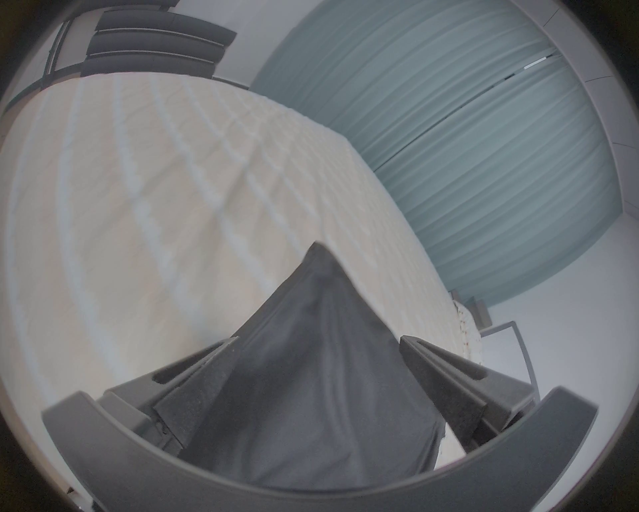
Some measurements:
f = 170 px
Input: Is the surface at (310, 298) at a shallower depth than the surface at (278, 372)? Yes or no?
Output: No.
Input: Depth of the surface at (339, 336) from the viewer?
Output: Looking through the camera, the surface at (339, 336) is about 7.8 in away.
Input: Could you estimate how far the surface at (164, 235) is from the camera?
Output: The estimated depth of the surface at (164, 235) from the camera is 4.7 in.
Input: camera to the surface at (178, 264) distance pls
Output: The scene depth at the surface at (178, 264) is 4.7 in.
